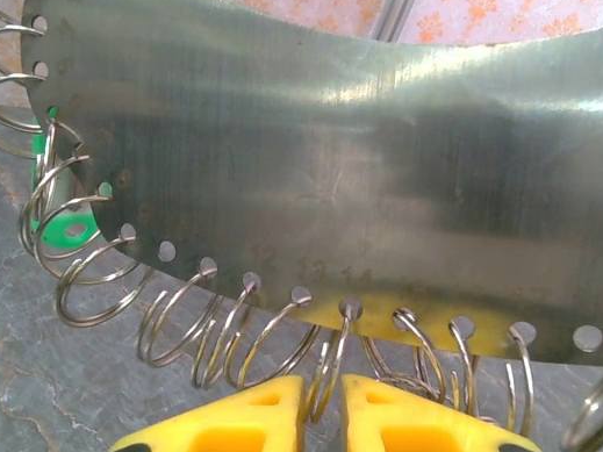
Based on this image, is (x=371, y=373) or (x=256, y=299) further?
(x=371, y=373)

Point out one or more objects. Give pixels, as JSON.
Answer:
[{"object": "green key", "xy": [64, 229]}]

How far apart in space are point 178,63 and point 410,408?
0.07 metres

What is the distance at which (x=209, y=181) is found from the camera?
85 millimetres

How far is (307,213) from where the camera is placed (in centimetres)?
8.1

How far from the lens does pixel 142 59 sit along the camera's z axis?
0.09 meters

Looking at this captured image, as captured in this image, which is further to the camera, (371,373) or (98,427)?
(371,373)

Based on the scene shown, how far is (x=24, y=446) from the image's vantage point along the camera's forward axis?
0.762ft

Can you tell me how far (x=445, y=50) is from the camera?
0.07 meters

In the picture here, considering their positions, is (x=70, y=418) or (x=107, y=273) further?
(x=107, y=273)

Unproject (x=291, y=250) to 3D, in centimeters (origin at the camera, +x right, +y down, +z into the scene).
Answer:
(-0.2, 0.4, 8.2)

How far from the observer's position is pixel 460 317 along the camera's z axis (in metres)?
0.08

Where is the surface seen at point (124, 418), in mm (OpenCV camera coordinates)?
(-100, 109, 261)

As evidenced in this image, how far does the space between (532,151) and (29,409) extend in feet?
0.91

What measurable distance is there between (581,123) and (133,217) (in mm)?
82

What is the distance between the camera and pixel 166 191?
0.289 feet

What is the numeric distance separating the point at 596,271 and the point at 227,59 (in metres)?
0.07

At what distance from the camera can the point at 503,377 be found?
0.41 m
